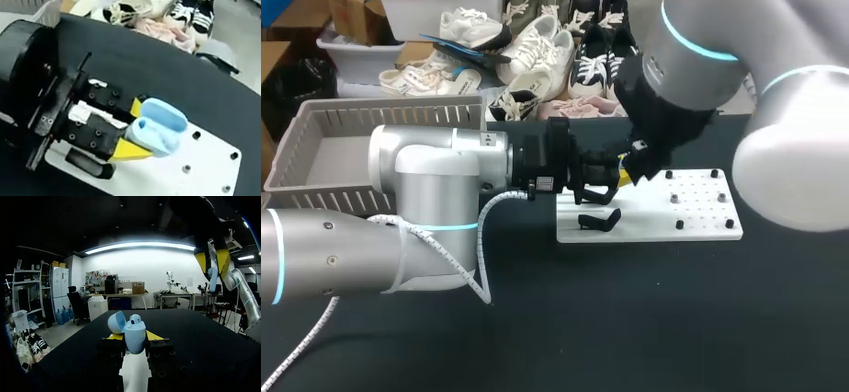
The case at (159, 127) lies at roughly 0.197 m from the camera.
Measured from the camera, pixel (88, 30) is 0.448 m away.
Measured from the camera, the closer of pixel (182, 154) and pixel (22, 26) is pixel (22, 26).
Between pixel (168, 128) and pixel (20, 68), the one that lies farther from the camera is pixel (168, 128).
